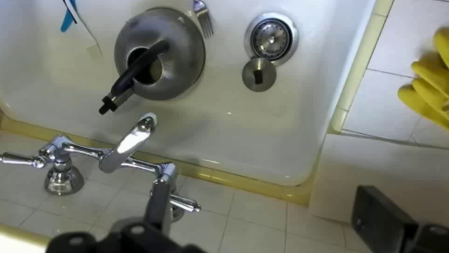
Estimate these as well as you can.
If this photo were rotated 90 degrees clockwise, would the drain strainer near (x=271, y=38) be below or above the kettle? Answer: Below.
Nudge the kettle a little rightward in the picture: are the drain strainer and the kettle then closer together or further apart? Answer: Closer together.
